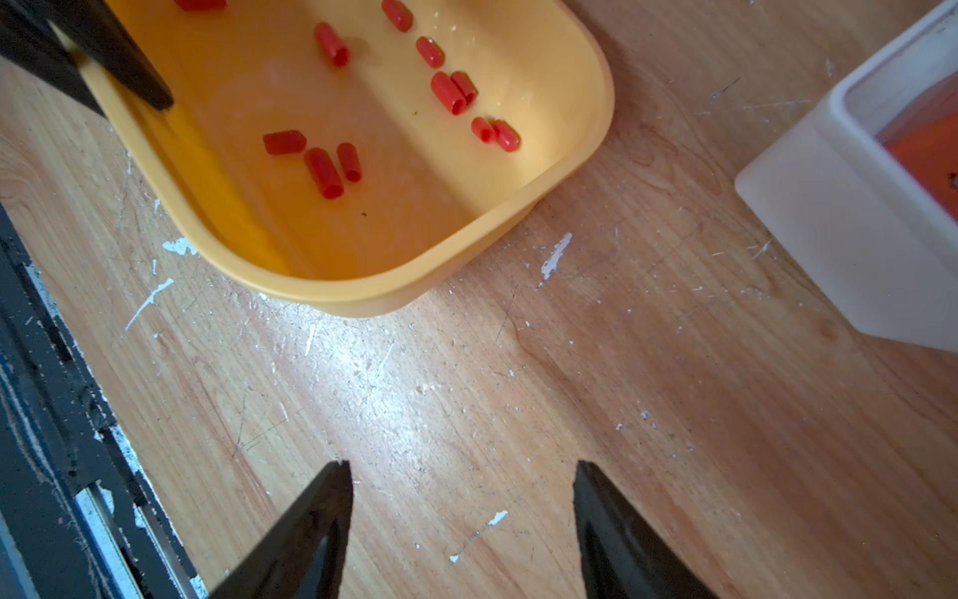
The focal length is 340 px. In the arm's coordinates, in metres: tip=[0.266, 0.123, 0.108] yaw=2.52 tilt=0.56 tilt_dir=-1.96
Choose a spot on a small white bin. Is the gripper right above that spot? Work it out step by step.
Small white bin: pixel (859, 223)
Where the gripper would land: (495, 404)
Gap right in the image ≈ 0.138 m
Gap up in the image ≈ 0.078 m
Image right, in the arm's axes = (cos(yaw), sin(yaw)) = (cos(2.52), sin(2.52)) = (-0.813, 0.582)
Image up, in the arm's axes = (-sin(yaw), cos(yaw)) = (-0.582, -0.813)
Move = gap right · image right + gap up · image up = 0.138 · (-0.813, 0.582) + 0.078 · (-0.582, -0.813) = (-0.158, 0.017) m
New position = tip + move = (0.266, 0.123) + (-0.158, 0.017) = (0.108, 0.140) m
Length of the move = √((-0.158)² + 0.017²) = 0.159 m
Lined up (within 0.02 m)? 0.159 ≥ 0.02, so no
